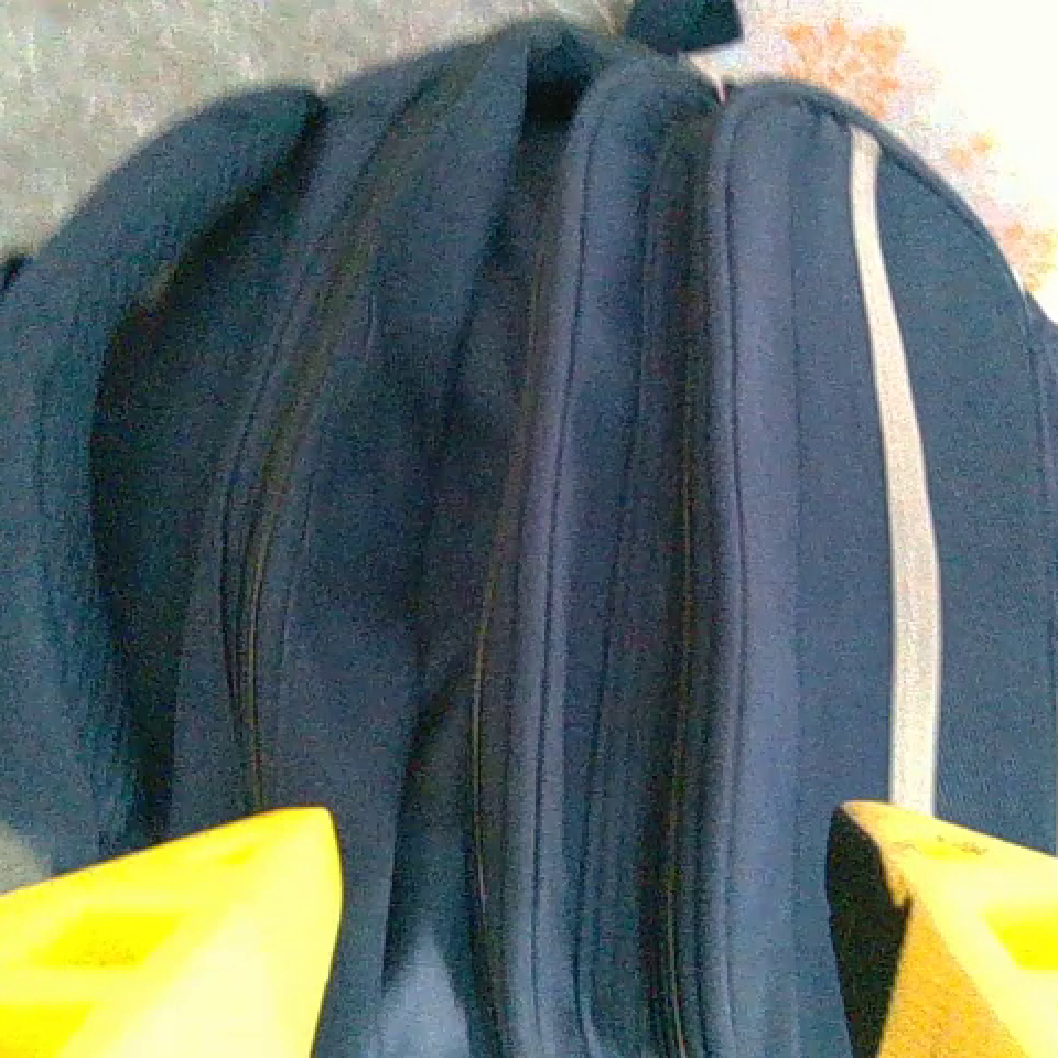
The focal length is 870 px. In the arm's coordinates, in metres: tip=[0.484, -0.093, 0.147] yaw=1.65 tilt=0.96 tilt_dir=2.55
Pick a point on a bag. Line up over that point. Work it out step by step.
Bag: pixel (547, 472)
Going straight down, the gripper lands at: (373, 825)
Offset right in the picture ≈ 0.016 m
Offset up in the picture ≈ 0.052 m
Picture right, in the arm's axes = (cos(yaw), sin(yaw)) = (cos(1.65), sin(1.65)) = (-0.079, 0.997)
Picture up, in the arm's axes = (-sin(yaw), cos(yaw)) = (-0.997, -0.079)
Move = offset right × picture right + offset up × picture up = 0.016 × (-0.079, 0.997) + 0.052 × (-0.997, -0.079) = (-0.053, 0.012) m
New position = tip + move = (0.484, -0.093) + (-0.053, 0.012) = (0.431, -0.081) m
Length of the move = √((-0.053)² + 0.012²) = 0.054 m
Already lined up (within 0.02 m)? 0.054 ≥ 0.02, so no
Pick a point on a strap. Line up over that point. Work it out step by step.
Strap: pixel (38, 684)
Going straight down, the gripper lands at: (373, 825)
Offset right in the picture ≈ -0.043 m
Offset up in the picture ≈ 0.020 m
Picture right, in the arm's axes = (cos(yaw), sin(yaw)) = (cos(1.65), sin(1.65)) = (-0.079, 0.997)
Picture up, in the arm's axes = (-sin(yaw), cos(yaw)) = (-0.997, -0.079)
Move = offset right × picture right + offset up × picture up = -0.043 × (-0.079, 0.997) + 0.020 × (-0.997, -0.079) = (-0.017, -0.044) m
New position = tip + move = (0.484, -0.093) + (-0.017, -0.044) = (0.467, -0.137) m
Length of the move = √((-0.017)² + (-0.044)²) = 0.047 m
Already lined up (within 0.02 m)? 0.047 ≥ 0.02, so no
